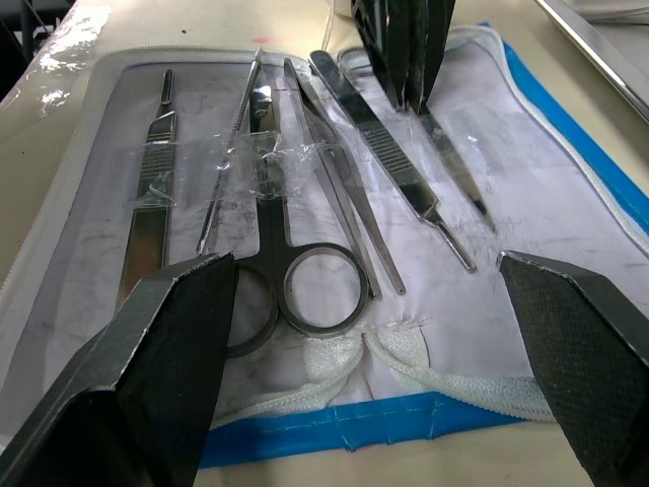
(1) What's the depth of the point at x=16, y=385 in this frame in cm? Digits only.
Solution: 8.4
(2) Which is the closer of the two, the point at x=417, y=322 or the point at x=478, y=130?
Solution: point at x=417, y=322
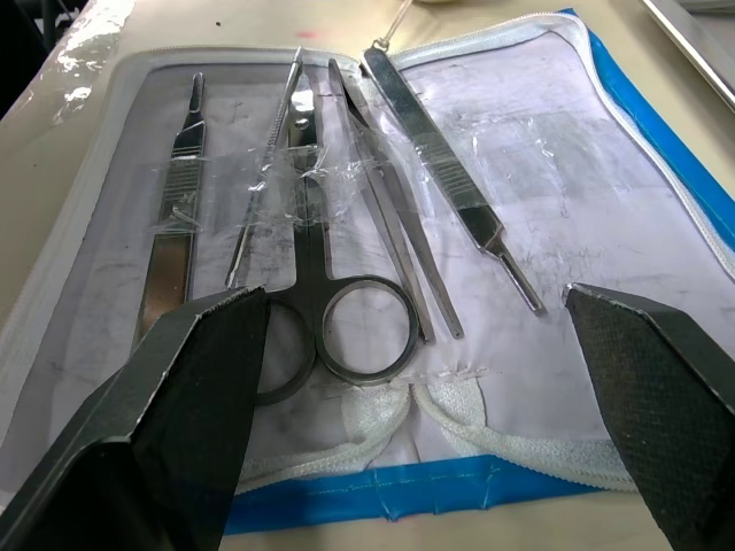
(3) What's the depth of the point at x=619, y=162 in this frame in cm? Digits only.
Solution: 12.5
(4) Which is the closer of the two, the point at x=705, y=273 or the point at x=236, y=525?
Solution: point at x=236, y=525
